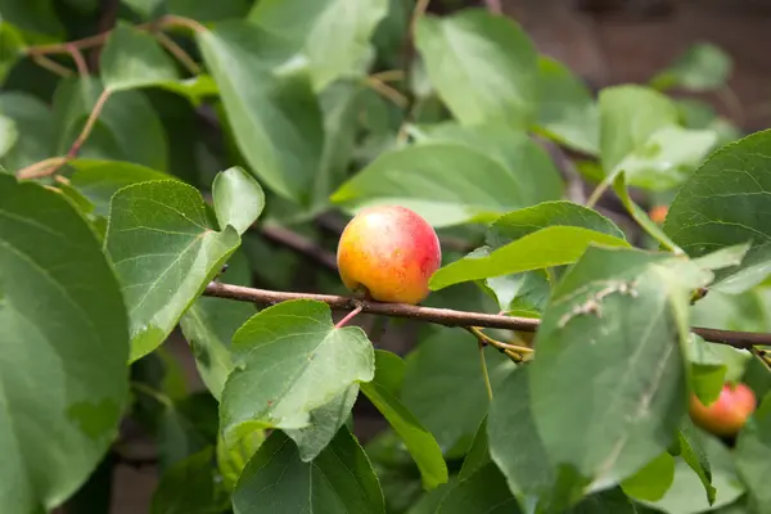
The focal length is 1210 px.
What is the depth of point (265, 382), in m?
0.454
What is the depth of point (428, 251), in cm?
49.8
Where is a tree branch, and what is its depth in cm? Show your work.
Pixel: (446, 312)
Edges: (203, 293), (770, 343)
Size in the image = sqrt((770 - 203)**2 + (343 - 293)**2) = 569 px
Actual size ~ 21.9 cm
Distance = focal length * actual size / size in the image = 1210 * 21.9 / 569 = 46.6 cm
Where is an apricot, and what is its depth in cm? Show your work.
Pixel: (388, 255)
Edges: (341, 237), (434, 270)
Size in the image = sqrt((434 - 341)**2 + (270 - 237)**2) = 99 px
Actual size ~ 4.0 cm
Distance = focal length * actual size / size in the image = 1210 * 4.0 / 99 = 48.9 cm
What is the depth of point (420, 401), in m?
0.623
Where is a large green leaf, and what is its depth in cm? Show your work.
Pixel: (614, 360)
Edges: (586, 478), (640, 252)
Size in the image = sqrt((640 - 586)**2 + (478 - 252)**2) = 232 px
Actual size ~ 7.5 cm
Distance = focal length * actual size / size in the image = 1210 * 7.5 / 232 = 39.1 cm
